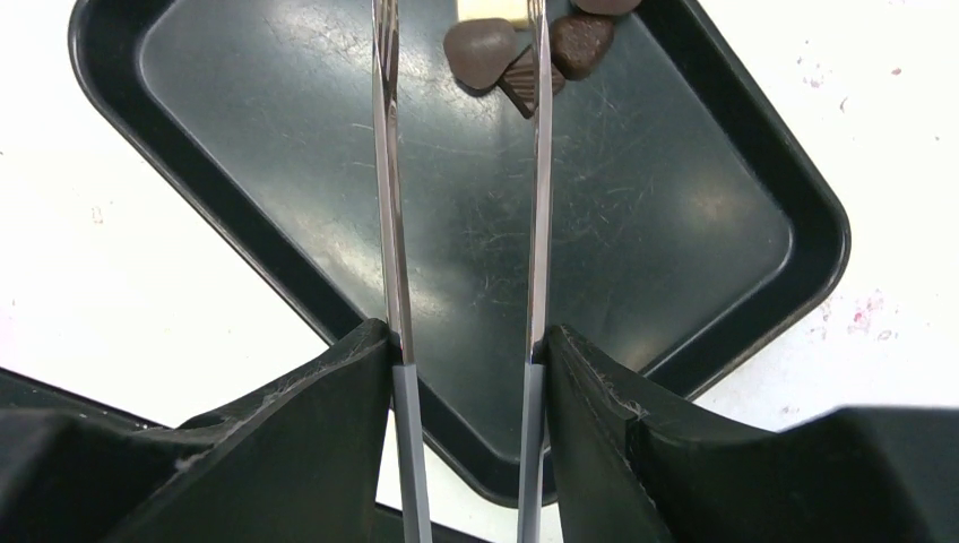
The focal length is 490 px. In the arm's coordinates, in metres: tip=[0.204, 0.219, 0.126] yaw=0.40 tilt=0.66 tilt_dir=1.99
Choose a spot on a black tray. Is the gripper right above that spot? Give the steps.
Black tray: pixel (700, 225)
Going straight down, the gripper lands at: (473, 257)
Offset right in the image ≈ 0.124 m
Offset up in the image ≈ 0.018 m
Image right, in the arm's axes = (cos(yaw), sin(yaw)) = (cos(0.40), sin(0.40)) = (0.921, 0.389)
Image up, in the arm's axes = (-sin(yaw), cos(yaw)) = (-0.389, 0.921)
Move = offset right × image right + offset up × image up = 0.124 × (0.921, 0.389) + 0.018 × (-0.389, 0.921) = (0.107, 0.065) m
Goal = tip + move = (0.204, 0.219) + (0.107, 0.065) = (0.311, 0.284) m
Length of the move = √(0.107² + 0.065²) = 0.125 m
Lined up (within 0.02 m)? 0.125 ≥ 0.02, so no
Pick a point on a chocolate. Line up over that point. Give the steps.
Chocolate: pixel (481, 42)
Going straight down, the gripper lands at: (473, 257)
Offset right in the image ≈ 0.004 m
Offset up in the image ≈ 0.106 m
Image right, in the arm's axes = (cos(yaw), sin(yaw)) = (cos(0.40), sin(0.40)) = (0.921, 0.389)
Image up, in the arm's axes = (-sin(yaw), cos(yaw)) = (-0.389, 0.921)
Move = offset right × image right + offset up × image up = 0.004 × (0.921, 0.389) + 0.106 × (-0.389, 0.921) = (-0.038, 0.099) m
Goal = tip + move = (0.204, 0.219) + (-0.038, 0.099) = (0.166, 0.318) m
Length of the move = √((-0.038)² + 0.099²) = 0.106 m
Lined up before the move (within 0.02 m)? 0.106 ≥ 0.02, so no
